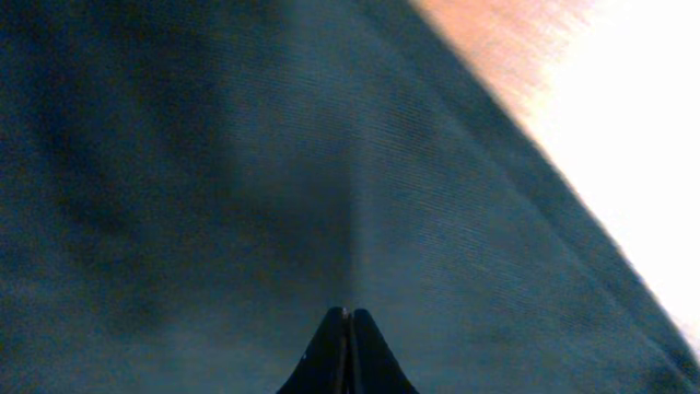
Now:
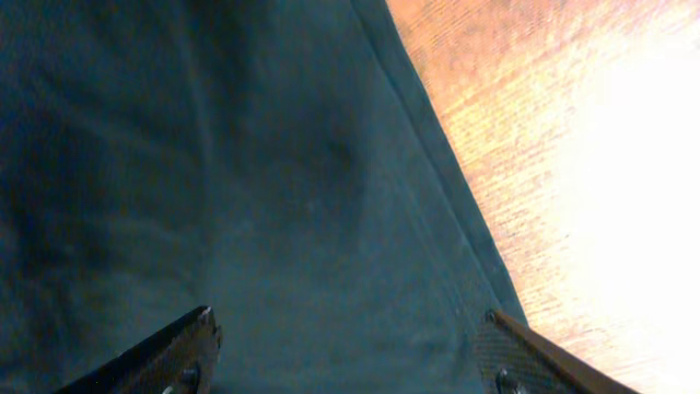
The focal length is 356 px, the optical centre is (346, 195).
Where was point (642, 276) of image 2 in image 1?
out of view
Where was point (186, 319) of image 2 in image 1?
on the gripper
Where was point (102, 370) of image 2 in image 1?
on the gripper
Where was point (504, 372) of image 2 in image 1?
on the gripper
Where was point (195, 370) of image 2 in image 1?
on the gripper
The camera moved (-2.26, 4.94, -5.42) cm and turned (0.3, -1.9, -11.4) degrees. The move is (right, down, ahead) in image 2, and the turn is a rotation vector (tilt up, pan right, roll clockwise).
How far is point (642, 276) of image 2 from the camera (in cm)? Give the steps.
Same point in image 1: out of view, so can't triangulate
Estimated depth ≈ 15.1 cm
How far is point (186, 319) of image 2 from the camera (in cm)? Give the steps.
Same point in image 1: it moves with the camera, so can't triangulate
Estimated depth ≈ 8.2 cm
